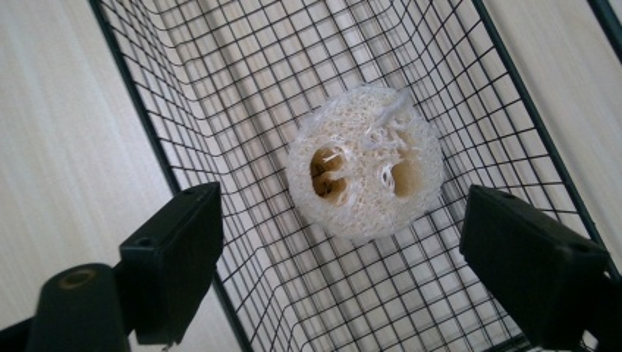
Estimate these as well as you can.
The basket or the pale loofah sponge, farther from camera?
Farther: the basket
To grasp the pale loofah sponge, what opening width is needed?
That'd be about 0.058 meters.
